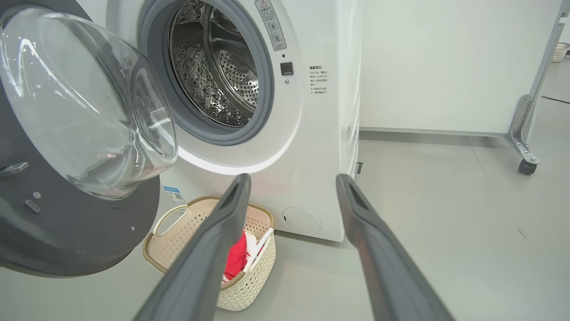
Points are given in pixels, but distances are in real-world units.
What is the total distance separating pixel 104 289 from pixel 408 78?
4.259 feet

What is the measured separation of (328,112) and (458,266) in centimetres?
50.4

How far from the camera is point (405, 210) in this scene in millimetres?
711

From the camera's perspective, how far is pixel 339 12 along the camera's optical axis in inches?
12.64

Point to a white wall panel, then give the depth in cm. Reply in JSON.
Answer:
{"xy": [445, 67], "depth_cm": 80.5}

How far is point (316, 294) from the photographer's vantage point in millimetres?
529

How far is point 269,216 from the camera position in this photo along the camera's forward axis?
565 mm

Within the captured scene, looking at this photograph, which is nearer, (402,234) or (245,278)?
(245,278)

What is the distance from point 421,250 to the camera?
57.8 cm

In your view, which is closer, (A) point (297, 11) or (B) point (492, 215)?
(A) point (297, 11)

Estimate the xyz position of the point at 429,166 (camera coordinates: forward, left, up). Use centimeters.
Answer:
(87.8, -59.8, 4.8)

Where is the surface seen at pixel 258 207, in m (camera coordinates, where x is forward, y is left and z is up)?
(0.589, 0.069, -0.080)

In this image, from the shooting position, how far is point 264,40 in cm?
39.2

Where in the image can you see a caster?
(527,168)

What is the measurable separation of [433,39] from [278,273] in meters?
0.97

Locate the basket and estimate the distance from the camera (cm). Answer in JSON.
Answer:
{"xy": [249, 285], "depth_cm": 48.8}

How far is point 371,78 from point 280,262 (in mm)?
837

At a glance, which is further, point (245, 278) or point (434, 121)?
point (434, 121)

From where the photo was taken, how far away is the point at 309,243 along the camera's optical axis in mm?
660

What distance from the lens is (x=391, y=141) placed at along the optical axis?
3.605 feet
